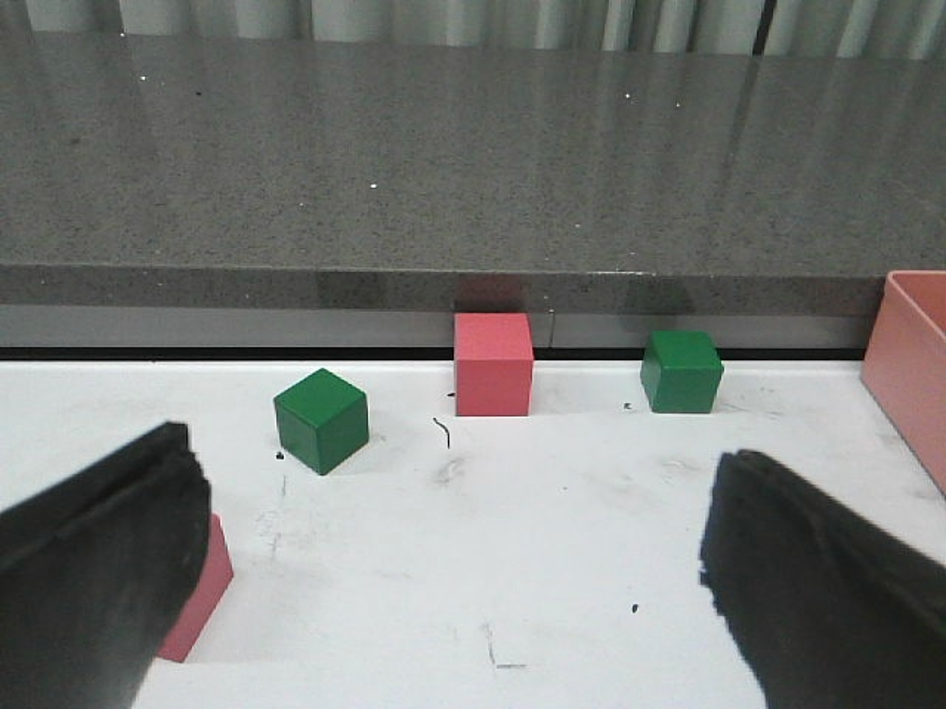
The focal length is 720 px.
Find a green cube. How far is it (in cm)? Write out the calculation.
Pixel: (320, 412)
Edge pixels: (284, 448), (359, 390)
Apparent size = √((359 - 284)² + (448 - 390)²) = 95 px
True size ≈ 7.2 cm
Depth = focal length × true size / apparent size = 720 × 7.2 / 95 = 54.6 cm
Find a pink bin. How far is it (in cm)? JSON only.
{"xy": [905, 362], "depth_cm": 56.5}
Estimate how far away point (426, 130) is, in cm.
81.9
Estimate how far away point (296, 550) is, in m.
0.473
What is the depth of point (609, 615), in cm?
44.3
